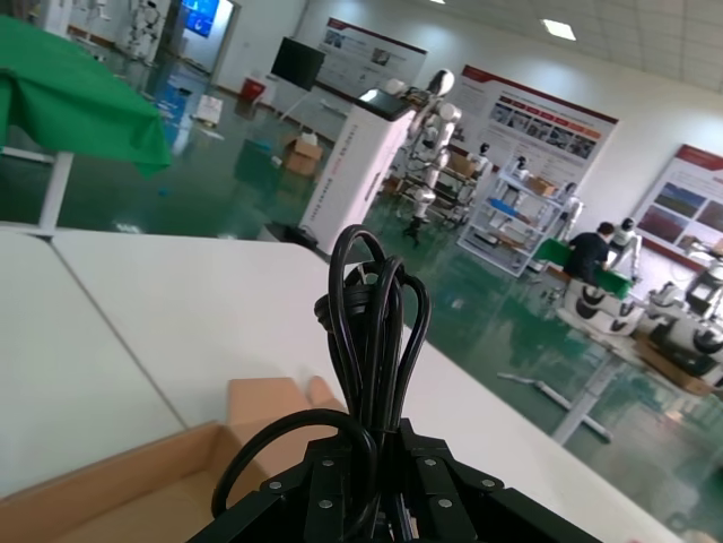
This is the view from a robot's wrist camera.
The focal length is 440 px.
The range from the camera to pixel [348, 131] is 2.6 meters.
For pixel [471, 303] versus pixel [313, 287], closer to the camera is pixel [313, 287].
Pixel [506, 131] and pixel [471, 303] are 3.3 meters apart.
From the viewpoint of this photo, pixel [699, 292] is 5.1 meters away.
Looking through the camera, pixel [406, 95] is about 2.6 meters away.
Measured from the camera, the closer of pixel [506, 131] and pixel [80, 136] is pixel [80, 136].
